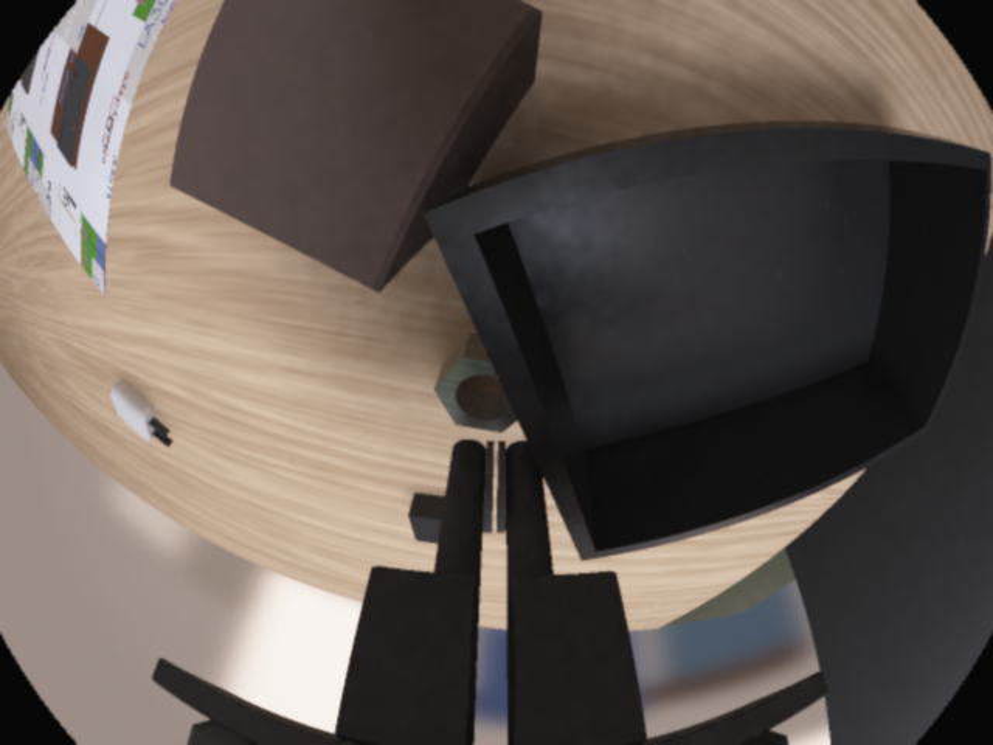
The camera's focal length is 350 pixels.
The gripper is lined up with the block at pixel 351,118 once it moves 1.7 cm left and 8.3 cm up.
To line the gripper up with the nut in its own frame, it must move 1.0 cm up.
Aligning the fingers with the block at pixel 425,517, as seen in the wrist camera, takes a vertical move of 5.6 cm down.
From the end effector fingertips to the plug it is 22.7 cm.
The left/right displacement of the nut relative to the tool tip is 0.9 cm left.
